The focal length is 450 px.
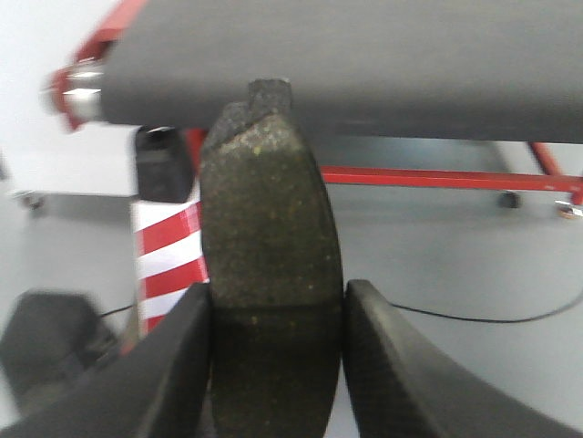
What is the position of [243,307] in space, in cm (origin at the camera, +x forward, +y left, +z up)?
(11.6, 0.9, -2.8)

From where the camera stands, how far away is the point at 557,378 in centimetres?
115.1

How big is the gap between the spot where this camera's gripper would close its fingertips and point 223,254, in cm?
2.2

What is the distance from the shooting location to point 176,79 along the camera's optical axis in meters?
0.665

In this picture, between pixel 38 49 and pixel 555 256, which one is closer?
pixel 38 49

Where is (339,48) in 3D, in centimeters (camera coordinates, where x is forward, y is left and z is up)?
(68.3, -9.2, 23.0)

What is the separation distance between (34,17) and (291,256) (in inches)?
50.53

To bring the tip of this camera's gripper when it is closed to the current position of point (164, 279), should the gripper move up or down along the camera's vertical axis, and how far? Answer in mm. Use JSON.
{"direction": "down", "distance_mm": 143}

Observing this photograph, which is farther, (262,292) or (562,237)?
(562,237)

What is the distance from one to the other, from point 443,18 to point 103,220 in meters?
1.271

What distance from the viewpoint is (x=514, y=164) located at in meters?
1.700

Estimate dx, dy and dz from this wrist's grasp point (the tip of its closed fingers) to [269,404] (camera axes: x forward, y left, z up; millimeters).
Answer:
(7, 3, -28)

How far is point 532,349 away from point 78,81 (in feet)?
4.118

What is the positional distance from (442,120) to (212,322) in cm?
55.9

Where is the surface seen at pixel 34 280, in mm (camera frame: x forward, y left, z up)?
(1396, 753, -248)

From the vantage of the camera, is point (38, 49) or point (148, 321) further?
point (38, 49)

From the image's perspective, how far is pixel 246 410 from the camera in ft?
0.457

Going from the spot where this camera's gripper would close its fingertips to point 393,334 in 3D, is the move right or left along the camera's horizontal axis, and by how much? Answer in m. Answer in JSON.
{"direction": "right", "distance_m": 0.023}

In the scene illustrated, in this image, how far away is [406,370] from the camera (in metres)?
0.077

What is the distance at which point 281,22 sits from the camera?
0.755 metres

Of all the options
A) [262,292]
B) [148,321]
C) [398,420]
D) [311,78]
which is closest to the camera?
[398,420]

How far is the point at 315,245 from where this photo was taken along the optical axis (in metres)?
0.113

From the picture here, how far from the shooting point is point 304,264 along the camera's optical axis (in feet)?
0.374

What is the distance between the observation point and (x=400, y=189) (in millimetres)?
1652

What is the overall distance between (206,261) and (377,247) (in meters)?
1.399

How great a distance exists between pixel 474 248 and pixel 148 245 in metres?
1.046

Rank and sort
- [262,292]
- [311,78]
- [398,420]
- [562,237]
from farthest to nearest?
[562,237]
[311,78]
[262,292]
[398,420]
